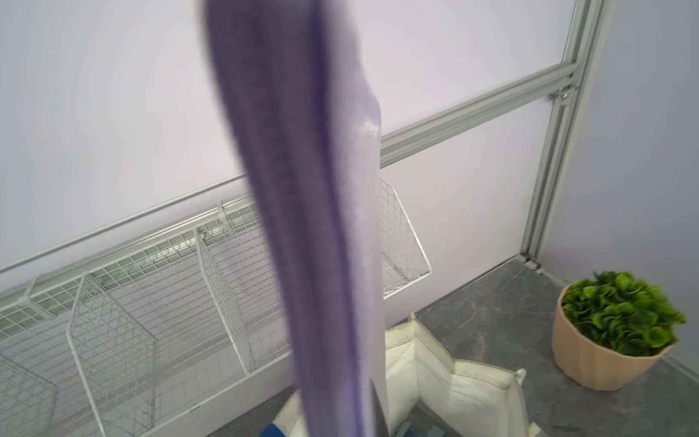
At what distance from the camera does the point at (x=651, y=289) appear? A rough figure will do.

Looks like 0.42 meters.

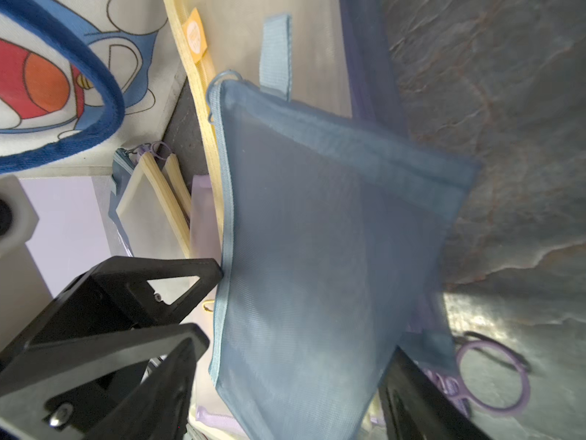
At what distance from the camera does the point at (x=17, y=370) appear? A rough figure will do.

Looks like 0.09 meters.

